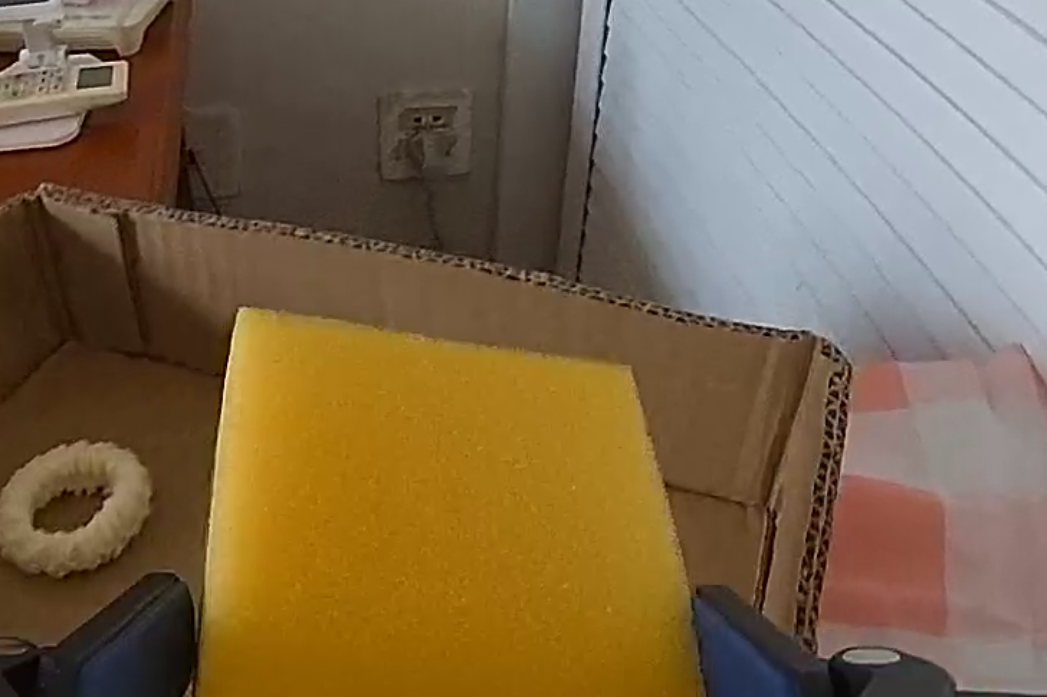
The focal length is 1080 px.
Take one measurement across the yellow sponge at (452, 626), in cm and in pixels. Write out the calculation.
Physical size ≈ 6.0 cm
Endpoints: (202, 614), (691, 638)
Apparent size = √((691 - 202)² + (638 - 614)²) = 490 px
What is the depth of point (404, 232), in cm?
102.7
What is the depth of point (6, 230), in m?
0.317
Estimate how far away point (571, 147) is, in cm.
95.0
